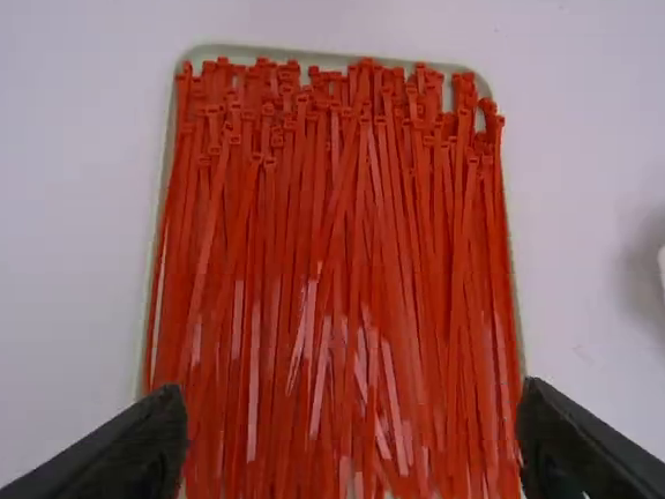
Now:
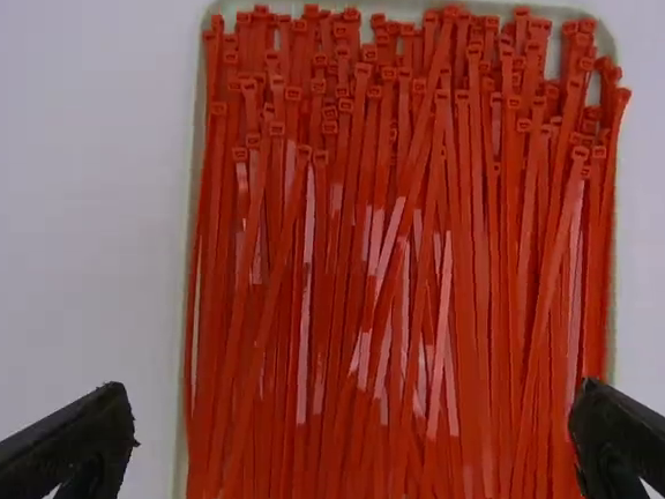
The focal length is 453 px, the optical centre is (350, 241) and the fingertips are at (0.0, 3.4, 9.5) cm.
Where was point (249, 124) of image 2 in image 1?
[212, 138]
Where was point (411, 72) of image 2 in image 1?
[340, 103]
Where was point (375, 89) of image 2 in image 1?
[313, 114]
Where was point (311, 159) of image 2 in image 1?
[262, 163]
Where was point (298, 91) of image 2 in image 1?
[252, 112]
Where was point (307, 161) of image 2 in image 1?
[259, 164]
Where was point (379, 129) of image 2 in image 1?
[316, 143]
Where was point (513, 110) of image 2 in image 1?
[419, 130]
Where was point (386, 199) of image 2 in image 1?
[324, 194]
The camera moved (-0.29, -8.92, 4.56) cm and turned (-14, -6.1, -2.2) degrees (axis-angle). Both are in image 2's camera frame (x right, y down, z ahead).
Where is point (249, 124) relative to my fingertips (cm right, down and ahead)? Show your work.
Match in image 1: (212, 138)
Lens distortion: small
Corrected for the turn = (212, 138) rotated by (14, 6.1, 2.2) degrees = (260, 12)
Parallax in y = 12 - 124 = -112 px
Pixels from centre = 12 - 241 = -229 px
Depth = (focal length * move down - pixels from centre * move ahead) / parallax = (453 * (-8.92) - (-229) * 4.56) / (-112) = (-4040.76 - (-1044.24)) / (-112) = -2996.52 / (-112) = 26.8 cm
Right of the camera = (x - centre x) * depth / focal length = (249 - 350) * 26.8 / 453 = -6.0 cm
Down from the camera = (y - centre y) * depth / focal length = (124 - 241) * 26.8 / 453 = -6.9 cm
From the fingertips = (right, down, depth) - fingertips = (-6.0, -6.9, 26.8) - (0.0, 3.4, 9.5) = (-6.0, -10.3, 17.3) cm
Between the fingers? no
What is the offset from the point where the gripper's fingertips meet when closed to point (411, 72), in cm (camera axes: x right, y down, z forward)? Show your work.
Match in image 1: (340, 103)
Lens distortion: small
Corrected for the turn = (340, 103) rotated by (14, 6.1, 2.2) degrees = (398, -31)
Parallax in y = -31 - 72 = -103 px
Pixels from centre = -31 - 241 = -272 px
Depth = (focal length * move down - pixels from centre * move ahead) / parallax = (453 * (-8.92) - (-272) * 4.56) / (-103) = (-4040.76 - (-1240.32)) / (-103) = -2800.44 / (-103) = 27.2 cm
Right of the camera = (x - centre x) * depth / focal length = (411 - 350) * 27.2 / 453 = 3.7 cm
Down from the camera = (y - centre y) * depth / focal length = (72 - 241) * 27.2 / 453 = -10.1 cm
From the fingertips = (right, down, depth) - fingertips = (3.7, -10.1, 27.2) - (0.0, 3.4, 9.5) = (3.7, -13.5, 17.7) cm
Between the fingers? no
